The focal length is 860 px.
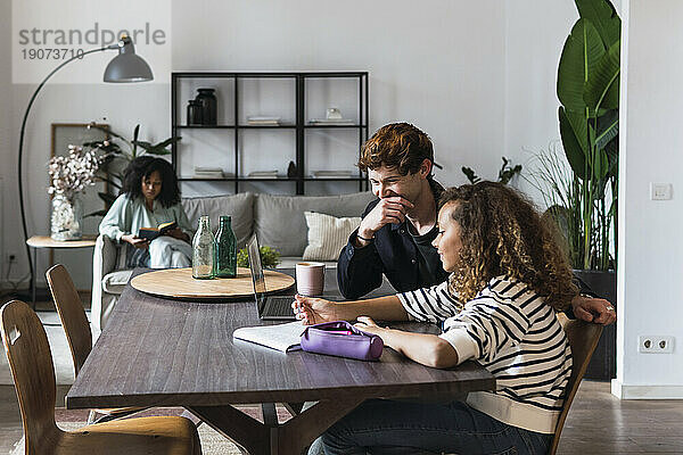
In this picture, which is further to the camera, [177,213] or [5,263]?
[5,263]

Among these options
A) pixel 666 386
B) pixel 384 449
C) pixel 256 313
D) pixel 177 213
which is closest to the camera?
pixel 384 449

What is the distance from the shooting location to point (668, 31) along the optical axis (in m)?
4.03

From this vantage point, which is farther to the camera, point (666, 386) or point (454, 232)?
point (666, 386)

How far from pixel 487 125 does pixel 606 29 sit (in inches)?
94.3

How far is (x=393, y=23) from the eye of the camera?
6.80 metres

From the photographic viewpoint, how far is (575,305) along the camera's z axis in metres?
1.98

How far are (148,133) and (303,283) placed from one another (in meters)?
4.52

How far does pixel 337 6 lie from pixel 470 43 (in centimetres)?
110

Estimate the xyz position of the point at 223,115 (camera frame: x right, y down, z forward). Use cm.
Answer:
(-93, -89, 677)

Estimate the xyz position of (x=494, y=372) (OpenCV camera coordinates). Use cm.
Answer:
(33, 31, 185)

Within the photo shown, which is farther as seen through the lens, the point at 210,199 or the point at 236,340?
the point at 210,199

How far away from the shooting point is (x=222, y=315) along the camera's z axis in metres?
2.25

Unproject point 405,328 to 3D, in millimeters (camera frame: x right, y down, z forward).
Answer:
(157, 247, 2094)

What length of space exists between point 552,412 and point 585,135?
287 cm

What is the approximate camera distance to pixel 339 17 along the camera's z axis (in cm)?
677

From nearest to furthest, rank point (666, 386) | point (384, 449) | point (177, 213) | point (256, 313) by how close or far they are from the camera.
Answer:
1. point (384, 449)
2. point (256, 313)
3. point (666, 386)
4. point (177, 213)

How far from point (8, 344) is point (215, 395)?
0.60m

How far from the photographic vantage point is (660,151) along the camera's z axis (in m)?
4.05

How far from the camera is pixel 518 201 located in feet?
6.47

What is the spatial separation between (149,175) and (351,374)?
389 cm

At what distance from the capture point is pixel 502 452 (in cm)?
183

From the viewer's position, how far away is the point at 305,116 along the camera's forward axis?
6.75 m
